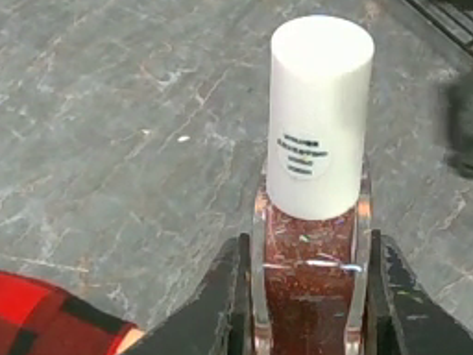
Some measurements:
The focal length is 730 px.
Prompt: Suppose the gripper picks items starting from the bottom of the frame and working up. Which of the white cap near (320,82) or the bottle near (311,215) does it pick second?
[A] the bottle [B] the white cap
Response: B

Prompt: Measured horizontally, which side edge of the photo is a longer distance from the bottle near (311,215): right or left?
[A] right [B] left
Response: B

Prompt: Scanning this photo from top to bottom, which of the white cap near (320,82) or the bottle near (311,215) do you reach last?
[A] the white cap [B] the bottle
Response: B

